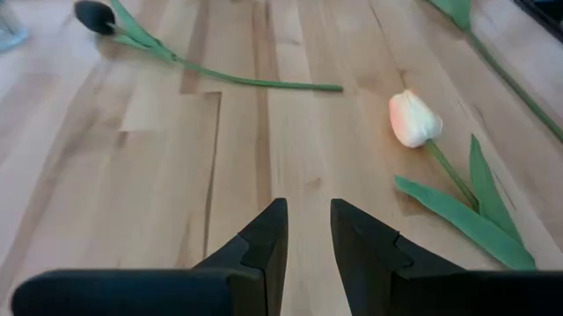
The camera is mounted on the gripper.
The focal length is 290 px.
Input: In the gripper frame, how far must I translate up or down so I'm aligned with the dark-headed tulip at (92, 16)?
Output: 10.1 centimeters up.
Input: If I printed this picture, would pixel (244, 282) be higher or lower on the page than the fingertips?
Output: Lower.
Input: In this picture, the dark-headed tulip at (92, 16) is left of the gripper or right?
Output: left
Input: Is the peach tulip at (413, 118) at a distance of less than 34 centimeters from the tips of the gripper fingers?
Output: Yes.
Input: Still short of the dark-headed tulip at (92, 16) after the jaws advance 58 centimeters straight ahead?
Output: No.
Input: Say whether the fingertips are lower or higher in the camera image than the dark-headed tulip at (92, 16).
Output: Lower.
